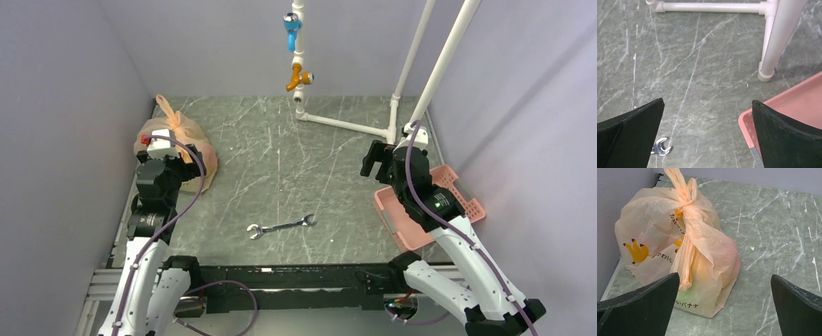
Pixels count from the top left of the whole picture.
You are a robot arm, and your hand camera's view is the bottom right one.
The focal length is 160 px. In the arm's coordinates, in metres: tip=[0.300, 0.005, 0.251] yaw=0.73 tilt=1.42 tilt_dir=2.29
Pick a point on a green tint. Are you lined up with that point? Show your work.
Green tint: pixel (689, 292)
Where the gripper would land if it went straight down: (716, 320)
Gap right in the image ≈ -0.057 m
Gap up in the image ≈ 0.036 m
Image right, in the arm's axes = (cos(yaw), sin(yaw)) = (cos(0.73), sin(0.73)) = (0.745, 0.667)
Image up, in the arm's axes = (-sin(yaw), cos(yaw)) = (-0.667, 0.745)
Move = gap right × image right + gap up × image up = -0.057 × (0.745, 0.667) + 0.036 × (-0.667, 0.745) = (-0.066, -0.011) m
Goal = tip + move = (0.300, 0.005) + (-0.066, -0.011) = (0.234, -0.006) m
Distance to move = √((-0.066)² + (-0.011)²) = 0.067 m
Lined up (within 0.02 m)? 0.067 ≥ 0.02, so no
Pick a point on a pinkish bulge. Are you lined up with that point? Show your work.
Pinkish bulge: pixel (728, 252)
Where the gripper would land if it went straight down: (716, 320)
Gap right in the image ≈ 0.013 m
Gap up in the image ≈ 0.106 m
Image right, in the arm's axes = (cos(yaw), sin(yaw)) = (cos(0.73), sin(0.73)) = (0.745, 0.667)
Image up, in the arm's axes = (-sin(yaw), cos(yaw)) = (-0.667, 0.745)
Move = gap right × image right + gap up × image up = 0.013 × (0.745, 0.667) + 0.106 × (-0.667, 0.745) = (-0.061, 0.088) m
Goal = tip + move = (0.300, 0.005) + (-0.061, 0.088) = (0.239, 0.093) m
Distance to move = √((-0.061)² + 0.088²) = 0.107 m
Lined up (within 0.02 m)? 0.107 ≥ 0.02, so no
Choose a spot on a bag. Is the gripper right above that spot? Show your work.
Bag: pixel (674, 242)
Where the gripper would land if it went straight down: (716, 320)
Gap right in the image ≈ -0.104 m
Gap up in the image ≈ 0.147 m
Image right, in the arm's axes = (cos(yaw), sin(yaw)) = (cos(0.73), sin(0.73)) = (0.745, 0.667)
Image up, in the arm's axes = (-sin(yaw), cos(yaw)) = (-0.667, 0.745)
Move = gap right × image right + gap up × image up = -0.104 × (0.745, 0.667) + 0.147 × (-0.667, 0.745) = (-0.176, 0.040) m
Goal = tip + move = (0.300, 0.005) + (-0.176, 0.040) = (0.124, 0.045) m
Distance to move = √((-0.176)² + 0.040²) = 0.180 m
Lined up (within 0.02 m)? 0.180 ≥ 0.02, so no
